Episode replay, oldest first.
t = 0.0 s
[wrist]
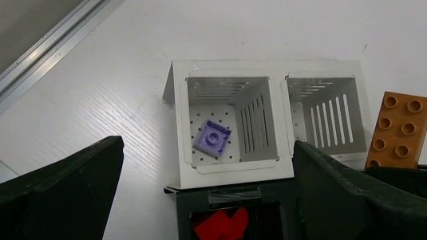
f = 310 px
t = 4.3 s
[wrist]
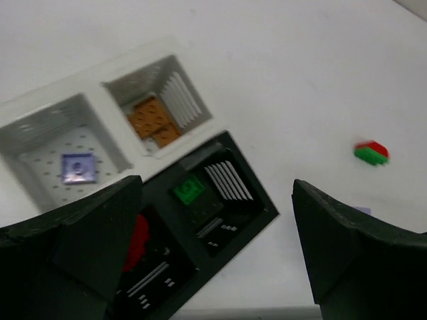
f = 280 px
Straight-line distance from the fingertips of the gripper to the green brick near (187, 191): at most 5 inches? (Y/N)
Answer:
N
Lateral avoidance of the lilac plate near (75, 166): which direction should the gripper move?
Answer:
right
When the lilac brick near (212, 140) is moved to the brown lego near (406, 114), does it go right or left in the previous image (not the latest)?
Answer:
right
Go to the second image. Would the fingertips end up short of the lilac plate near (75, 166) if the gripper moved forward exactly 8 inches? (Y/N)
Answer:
N
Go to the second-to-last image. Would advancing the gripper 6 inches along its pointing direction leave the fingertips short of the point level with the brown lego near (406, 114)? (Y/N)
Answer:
N
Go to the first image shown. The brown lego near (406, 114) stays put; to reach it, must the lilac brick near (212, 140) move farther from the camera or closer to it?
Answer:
closer
